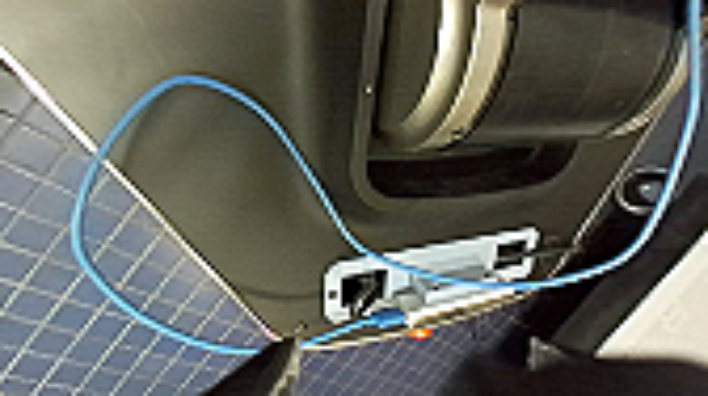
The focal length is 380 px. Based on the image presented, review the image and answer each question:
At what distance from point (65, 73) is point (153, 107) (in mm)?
40

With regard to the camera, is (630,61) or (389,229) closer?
(630,61)

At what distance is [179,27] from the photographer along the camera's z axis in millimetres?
196

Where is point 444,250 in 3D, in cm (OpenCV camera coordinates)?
(8.3, 3.7, 32.7)

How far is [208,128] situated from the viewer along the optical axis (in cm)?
21.8

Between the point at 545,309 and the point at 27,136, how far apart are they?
1.232 metres

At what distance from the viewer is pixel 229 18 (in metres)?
0.204

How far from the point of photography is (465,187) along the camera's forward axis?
29.8 centimetres

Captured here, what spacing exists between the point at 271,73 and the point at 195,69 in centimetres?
4.2

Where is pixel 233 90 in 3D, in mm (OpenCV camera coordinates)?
(-63, -64, 205)

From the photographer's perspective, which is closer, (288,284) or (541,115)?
(541,115)

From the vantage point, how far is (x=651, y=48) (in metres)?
0.207

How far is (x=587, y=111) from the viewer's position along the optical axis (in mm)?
219

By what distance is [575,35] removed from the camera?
0.599 feet

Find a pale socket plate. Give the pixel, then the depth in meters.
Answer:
[444, 271], 0.329 meters

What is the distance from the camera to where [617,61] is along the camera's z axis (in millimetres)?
200

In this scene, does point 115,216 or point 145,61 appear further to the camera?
point 115,216

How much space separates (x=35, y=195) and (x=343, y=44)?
0.475 meters

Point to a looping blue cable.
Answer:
[191, 82]
